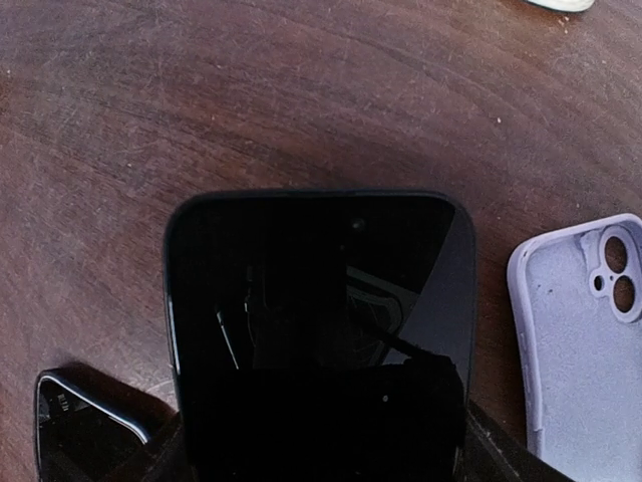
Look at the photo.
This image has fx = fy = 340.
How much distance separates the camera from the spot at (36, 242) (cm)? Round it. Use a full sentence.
From the lens, the spot at (36, 242) is about 13 centimetres away.
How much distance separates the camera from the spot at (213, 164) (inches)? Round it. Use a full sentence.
The depth of the spot at (213, 164) is 5 inches.
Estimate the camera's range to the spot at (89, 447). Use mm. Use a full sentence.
The z-distance from the camera to the spot at (89, 447) is 104 millimetres.
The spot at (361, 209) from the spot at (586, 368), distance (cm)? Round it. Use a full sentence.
A string stretched from the spot at (361, 209) to the spot at (586, 368) would measure 12 centimetres.
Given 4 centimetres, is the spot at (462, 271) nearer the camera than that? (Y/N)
N
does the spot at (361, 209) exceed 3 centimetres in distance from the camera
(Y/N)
Y
